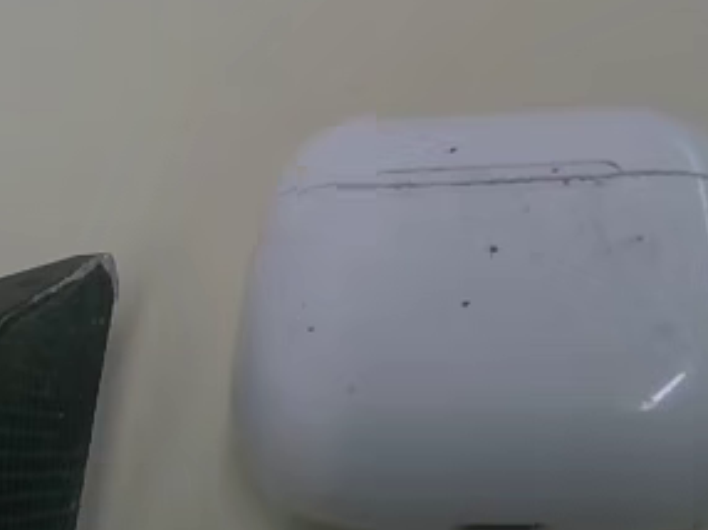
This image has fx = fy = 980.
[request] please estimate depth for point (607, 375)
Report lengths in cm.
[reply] Approximately 8.4 cm.
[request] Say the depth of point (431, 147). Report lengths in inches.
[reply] I'd estimate 4.0 in.
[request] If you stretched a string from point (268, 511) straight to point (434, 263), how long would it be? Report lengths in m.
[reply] About 0.032 m, straight-line.
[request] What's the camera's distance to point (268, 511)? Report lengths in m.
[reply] Approximately 0.102 m.
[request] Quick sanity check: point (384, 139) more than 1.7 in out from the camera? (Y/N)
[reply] Y
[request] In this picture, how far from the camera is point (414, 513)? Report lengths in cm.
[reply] Roughly 8.8 cm.
